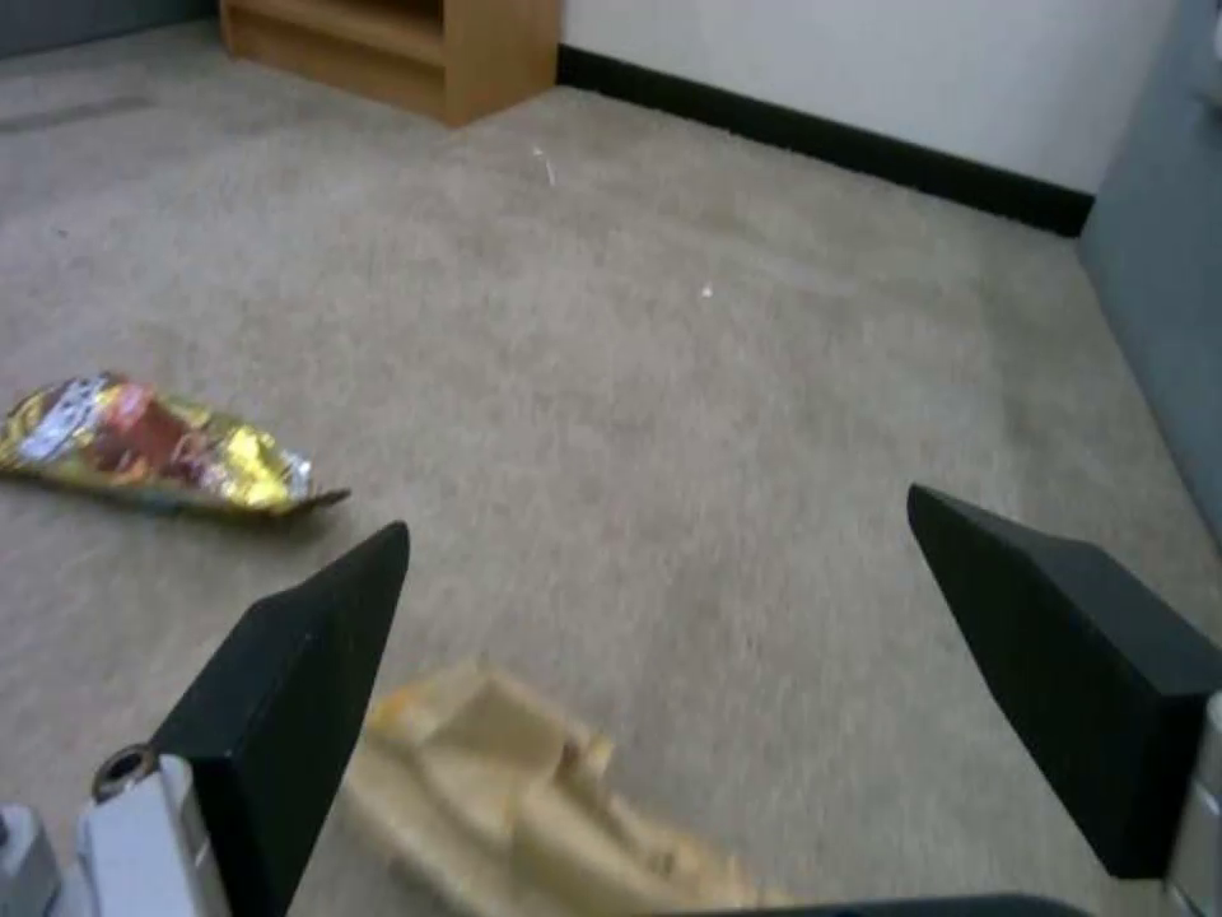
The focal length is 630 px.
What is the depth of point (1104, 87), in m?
0.822
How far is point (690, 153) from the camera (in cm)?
91.5
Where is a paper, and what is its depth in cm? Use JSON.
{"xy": [509, 776], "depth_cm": 20.3}
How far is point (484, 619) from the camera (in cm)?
31.2
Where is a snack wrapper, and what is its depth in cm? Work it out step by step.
Pixel: (154, 445)
Opposite edges: (163, 508), (187, 401)
Apparent span = √((187 − 163)² + (508 − 401)²) = 110 px
Real span ≈ 5.8 cm
Distance = focal length × real span / apparent span = 630 × 5.8 / 110 = 33.2 cm
